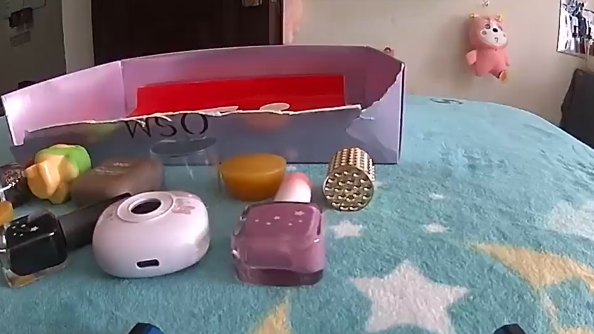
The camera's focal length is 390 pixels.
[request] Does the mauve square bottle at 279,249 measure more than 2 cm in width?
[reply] yes
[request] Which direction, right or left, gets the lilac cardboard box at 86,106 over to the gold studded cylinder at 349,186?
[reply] right
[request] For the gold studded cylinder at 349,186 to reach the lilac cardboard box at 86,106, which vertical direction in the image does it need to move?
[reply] up
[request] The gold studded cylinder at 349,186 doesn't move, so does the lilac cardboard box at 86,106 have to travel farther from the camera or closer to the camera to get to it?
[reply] closer
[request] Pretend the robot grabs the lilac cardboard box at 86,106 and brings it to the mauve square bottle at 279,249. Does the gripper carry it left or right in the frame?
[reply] right
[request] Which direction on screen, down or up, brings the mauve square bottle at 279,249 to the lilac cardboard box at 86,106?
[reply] up
